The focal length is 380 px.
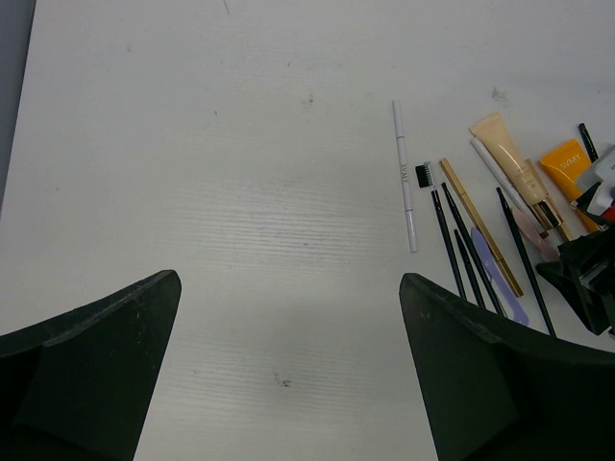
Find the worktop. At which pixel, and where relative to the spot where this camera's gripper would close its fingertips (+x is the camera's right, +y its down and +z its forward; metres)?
(239, 144), offset (-0.057, -0.107, 0.218)

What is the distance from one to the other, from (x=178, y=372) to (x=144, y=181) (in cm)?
18.3

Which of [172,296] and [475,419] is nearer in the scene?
[475,419]

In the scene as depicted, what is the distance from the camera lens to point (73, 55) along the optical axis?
0.37 meters

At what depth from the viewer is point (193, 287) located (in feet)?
1.15

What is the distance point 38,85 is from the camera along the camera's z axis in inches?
14.50

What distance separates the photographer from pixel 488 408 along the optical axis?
8.0 centimetres

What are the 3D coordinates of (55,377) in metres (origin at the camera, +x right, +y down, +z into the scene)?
(-0.052, 0.029, 0.077)

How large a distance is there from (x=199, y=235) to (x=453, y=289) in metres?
0.25

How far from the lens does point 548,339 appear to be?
0.08m

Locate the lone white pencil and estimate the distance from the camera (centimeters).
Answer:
[404,174], 36.6 centimeters

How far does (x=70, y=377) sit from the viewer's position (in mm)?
82

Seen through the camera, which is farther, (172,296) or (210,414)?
(210,414)

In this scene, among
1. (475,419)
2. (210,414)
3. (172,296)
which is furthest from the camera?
(210,414)

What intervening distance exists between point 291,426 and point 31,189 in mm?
334

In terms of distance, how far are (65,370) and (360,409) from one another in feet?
1.02

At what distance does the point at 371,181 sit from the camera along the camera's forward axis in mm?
367

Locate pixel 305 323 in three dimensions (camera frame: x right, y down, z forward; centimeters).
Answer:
(0.1, 8.1, 35.1)

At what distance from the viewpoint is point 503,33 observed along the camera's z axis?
0.39m
